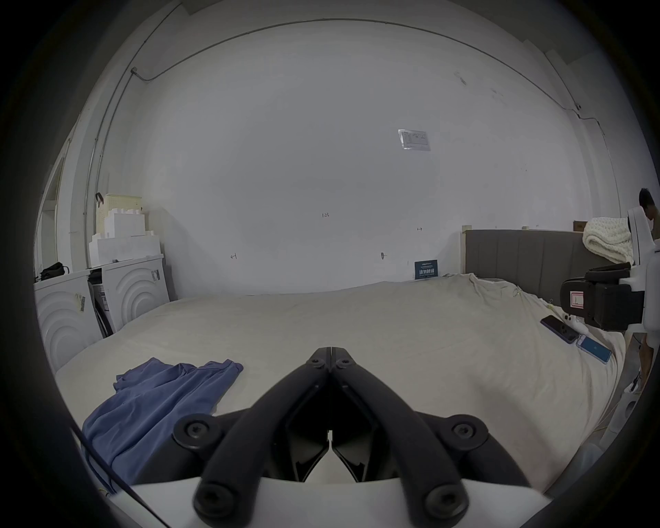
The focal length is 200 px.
Taking pixel (x=241, y=342) as the closer one, how much farther is pixel (x=318, y=215)? In mm, please. Just the number.
Answer: 601
Roughly how far is pixel (x=300, y=127) from pixel (x=241, y=342) in the actual scene? In mm, please. Just the number.
Answer: 1283
Say whether pixel (x=254, y=310) is located less than 2000 millimetres from the camera that shot this. Reply YES or NO.
Answer: YES.
